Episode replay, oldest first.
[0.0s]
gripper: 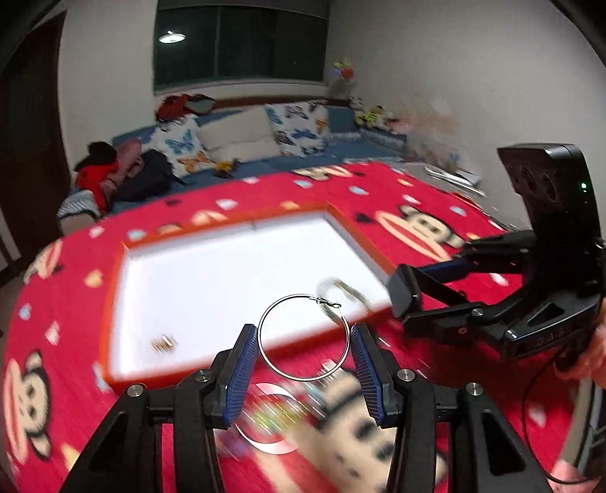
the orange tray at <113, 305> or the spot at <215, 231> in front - The orange tray at <113, 305>.
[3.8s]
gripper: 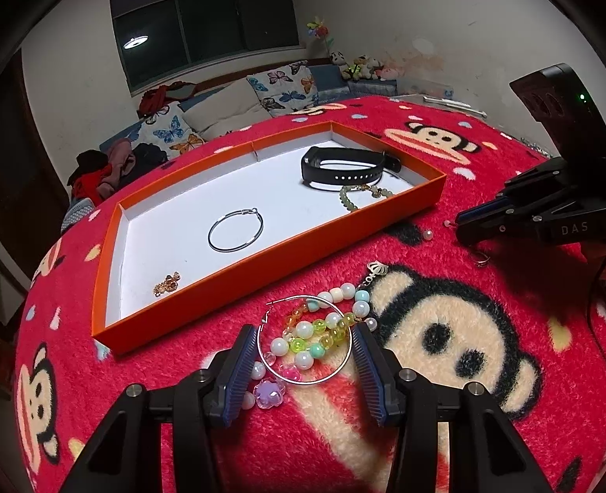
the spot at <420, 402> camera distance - 59 millimetres.
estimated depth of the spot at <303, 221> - 195 millimetres.
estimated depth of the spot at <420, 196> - 174 millimetres.
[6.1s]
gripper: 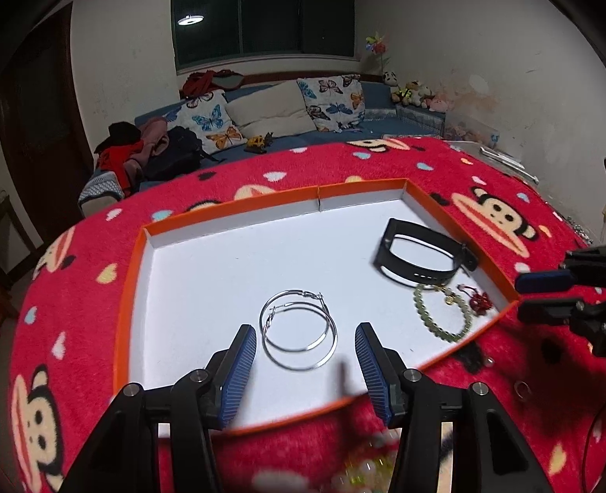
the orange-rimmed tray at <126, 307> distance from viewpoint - 140 millimetres.
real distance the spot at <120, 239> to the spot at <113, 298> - 102 millimetres.
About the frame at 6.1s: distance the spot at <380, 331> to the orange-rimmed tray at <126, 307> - 187 millimetres.
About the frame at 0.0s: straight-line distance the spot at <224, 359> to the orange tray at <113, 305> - 190 millimetres.
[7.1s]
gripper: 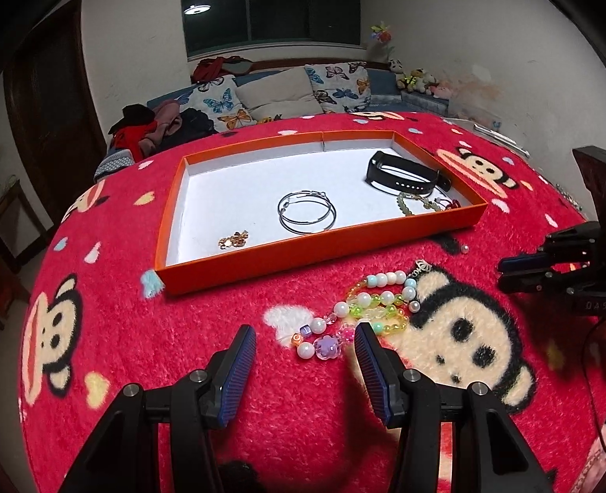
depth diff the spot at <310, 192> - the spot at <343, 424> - 141 millimetres.
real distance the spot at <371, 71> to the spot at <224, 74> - 1289 millimetres.
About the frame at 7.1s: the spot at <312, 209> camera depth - 221 millimetres.
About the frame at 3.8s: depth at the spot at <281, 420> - 95 millimetres.
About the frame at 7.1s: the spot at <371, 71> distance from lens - 1741 millimetres.
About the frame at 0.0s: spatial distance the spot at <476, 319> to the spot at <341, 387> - 120 millimetres.
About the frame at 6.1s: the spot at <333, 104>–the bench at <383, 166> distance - 1609 millimetres.
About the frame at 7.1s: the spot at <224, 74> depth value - 1400 millimetres.
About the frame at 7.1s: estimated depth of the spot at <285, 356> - 129 millimetres.
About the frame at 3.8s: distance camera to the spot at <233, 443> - 86 millimetres.
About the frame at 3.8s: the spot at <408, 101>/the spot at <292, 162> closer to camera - The spot at <292, 162>.
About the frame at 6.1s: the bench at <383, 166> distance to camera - 360 millimetres.
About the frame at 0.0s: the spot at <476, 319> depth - 104 millimetres.
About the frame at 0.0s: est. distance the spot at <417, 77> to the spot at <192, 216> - 2328 millimetres.
